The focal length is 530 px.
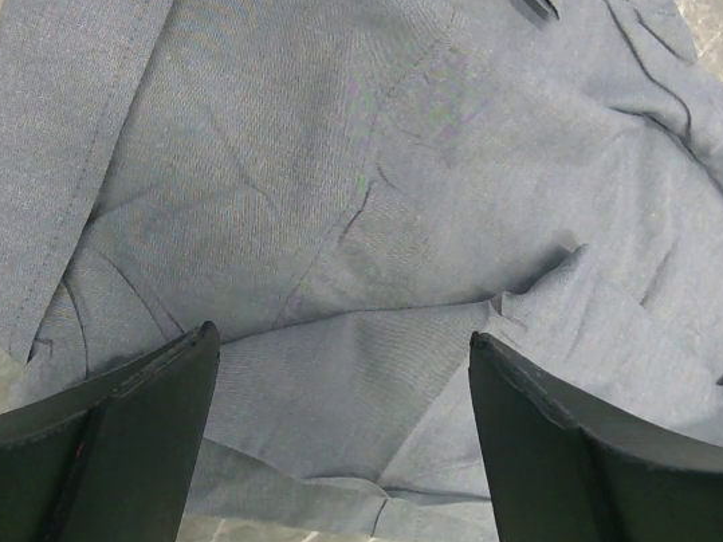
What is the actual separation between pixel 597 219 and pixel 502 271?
0.236 ft

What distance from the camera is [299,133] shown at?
0.21m

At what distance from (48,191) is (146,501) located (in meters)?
0.13

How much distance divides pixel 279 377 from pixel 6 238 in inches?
4.55

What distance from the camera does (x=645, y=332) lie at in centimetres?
32.9

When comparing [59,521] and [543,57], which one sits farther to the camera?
[543,57]

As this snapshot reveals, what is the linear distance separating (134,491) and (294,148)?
0.483ft

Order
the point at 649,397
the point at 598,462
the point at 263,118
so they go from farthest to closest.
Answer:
the point at 649,397 → the point at 263,118 → the point at 598,462

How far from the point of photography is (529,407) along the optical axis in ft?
0.31

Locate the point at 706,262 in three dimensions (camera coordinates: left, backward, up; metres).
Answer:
(-0.230, -0.346, 0.006)

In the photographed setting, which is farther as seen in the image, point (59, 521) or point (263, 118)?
point (263, 118)

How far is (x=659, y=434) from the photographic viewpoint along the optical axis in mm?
80

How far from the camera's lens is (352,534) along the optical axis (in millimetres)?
265

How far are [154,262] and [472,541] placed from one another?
234mm

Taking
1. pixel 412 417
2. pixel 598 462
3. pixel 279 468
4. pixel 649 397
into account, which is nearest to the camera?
pixel 598 462

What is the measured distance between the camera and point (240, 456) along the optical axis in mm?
227

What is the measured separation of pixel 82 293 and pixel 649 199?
1.000 feet

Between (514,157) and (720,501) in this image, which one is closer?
(720,501)

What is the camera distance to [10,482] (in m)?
0.06

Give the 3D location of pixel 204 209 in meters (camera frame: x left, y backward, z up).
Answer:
(0.059, -0.197, 0.023)

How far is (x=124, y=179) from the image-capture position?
0.19m

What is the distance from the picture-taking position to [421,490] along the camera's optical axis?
0.28 metres

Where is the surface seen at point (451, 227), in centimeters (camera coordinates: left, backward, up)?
(-4.4, -25.5, 2.1)
